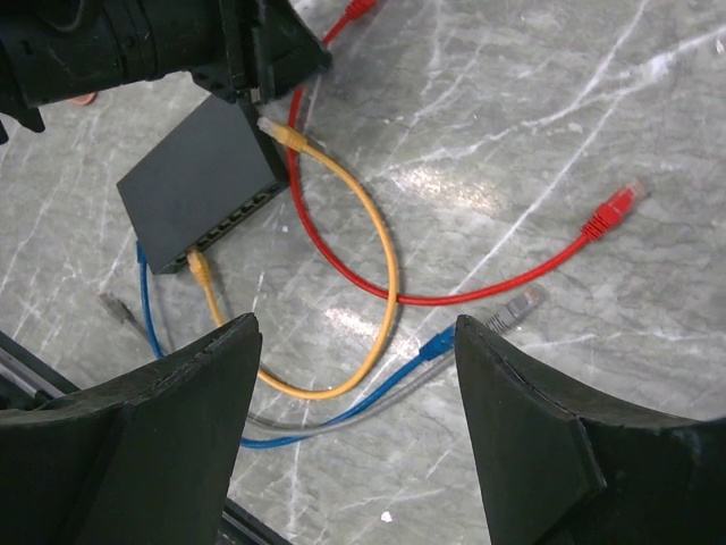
| the switch port at [243, 215] camera range | 0.385 meters |
| the spot at pixel [361, 349] distance from lens | 0.352 meters |
| range offset the spot at pixel [216, 198] behind the spot at pixel [203, 75] | 0.081 meters |
| 3D distance between the spot at pixel [541, 178] and the switch port at [243, 215] | 0.241 meters |
| viewer distance to the spot at pixel [56, 114] | 0.500 meters |
| farther target (the spot at pixel [573, 522], the spot at pixel [541, 178]) | The spot at pixel [541, 178] |
| measured depth of the spot at pixel [112, 250] | 0.467 meters |
